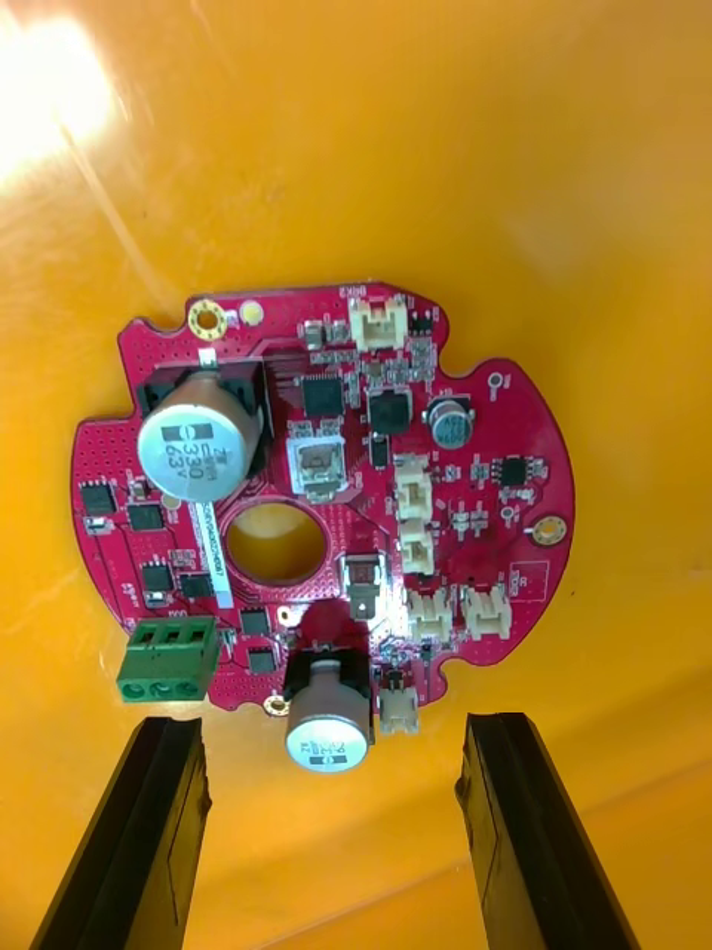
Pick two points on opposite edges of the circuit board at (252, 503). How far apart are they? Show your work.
Actual size ≈ 9.1 cm
Endpoints: (74, 515), (571, 483)
Size in pixels = √((571 − 74)² + (515 − 483)²) = 498 px
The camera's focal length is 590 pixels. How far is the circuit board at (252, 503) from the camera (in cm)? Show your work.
Distance = focal length × actual size / size in pixels = 590 × 9.1 / 498 = 10.8 cm
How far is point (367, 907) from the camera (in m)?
0.18
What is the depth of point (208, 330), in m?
0.09
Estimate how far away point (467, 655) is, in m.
0.12
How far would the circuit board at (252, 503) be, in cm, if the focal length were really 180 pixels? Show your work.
Distance = focal length × actual size / size in pixels = 180 × 9.1 / 498 = 3.3 cm
